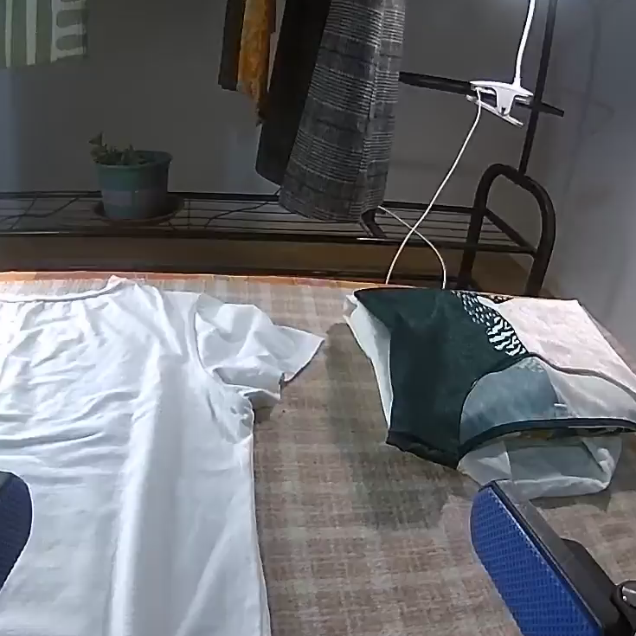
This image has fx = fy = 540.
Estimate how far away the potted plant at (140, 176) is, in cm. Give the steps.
Actual size ≈ 13.6 cm
Endpoints: (97, 177), (167, 176)
Size in the image = √((167 - 97)² + (177 - 176)²) = 70 px
Distance = focal length · actual size / size in the image = 540 · 13.6 / 70 = 104.9 cm
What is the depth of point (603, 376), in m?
0.39
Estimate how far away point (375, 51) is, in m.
0.71
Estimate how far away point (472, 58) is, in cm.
135.9
